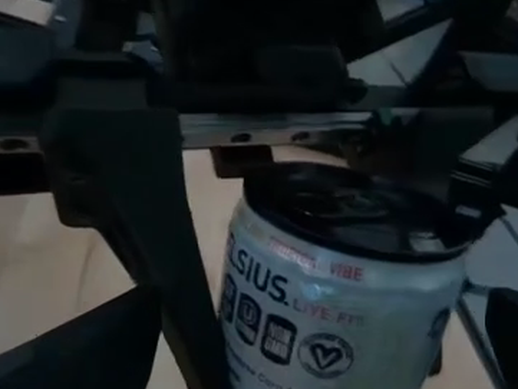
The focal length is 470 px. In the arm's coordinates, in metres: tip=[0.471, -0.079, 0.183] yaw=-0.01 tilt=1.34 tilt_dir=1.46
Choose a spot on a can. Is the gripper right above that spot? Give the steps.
Can: at (345, 261)
Where the gripper would land: (336, 312)
Offset right in the picture ≈ -0.007 m
Offset up in the picture ≈ -0.006 m (as if seen from straight overhead; perspective puts the point's pixel above the landing spot)
Picture right, in the arm's axes = (cos(yaw), sin(yaw)) = (cos(-0.01), sin(-0.01)) = (1.000, -0.010)
Picture up, in the arm's axes = (-sin(yaw), cos(yaw)) = (0.010, 1.000)
Move = offset right · picture right + offset up · picture up = -0.007 · (1.000, -0.010) + (-0.006) · (0.010, 1.000) = (-0.007, -0.006) m
Goal = tip + move = (0.471, -0.079) + (-0.007, -0.006) = (0.464, -0.085) m
Length of the move = √((-0.007)² + (-0.006)²) = 0.009 m
Lined up (within 0.02 m)? 0.009 < 0.02, so yes
